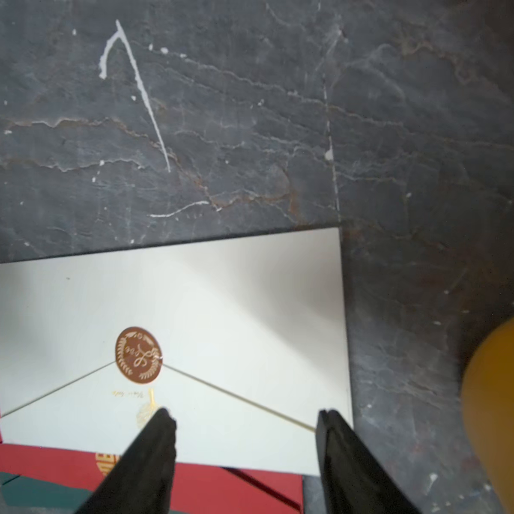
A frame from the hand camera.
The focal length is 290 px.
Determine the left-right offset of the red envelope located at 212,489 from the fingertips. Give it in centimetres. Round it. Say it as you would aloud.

Two centimetres to the left

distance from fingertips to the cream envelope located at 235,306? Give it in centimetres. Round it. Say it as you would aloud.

Five centimetres

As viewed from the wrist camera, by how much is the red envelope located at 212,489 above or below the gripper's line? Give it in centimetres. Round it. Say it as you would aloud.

Nine centimetres down

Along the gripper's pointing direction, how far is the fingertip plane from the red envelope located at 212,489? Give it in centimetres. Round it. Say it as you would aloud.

Three centimetres

